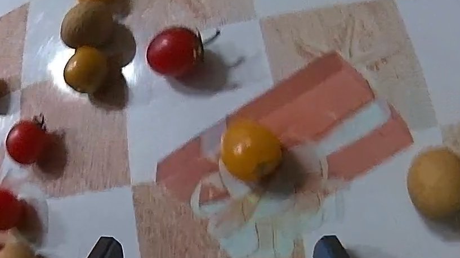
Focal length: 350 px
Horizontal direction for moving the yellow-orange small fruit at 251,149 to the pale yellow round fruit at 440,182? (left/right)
Right.
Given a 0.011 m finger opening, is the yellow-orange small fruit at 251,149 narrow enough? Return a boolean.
False
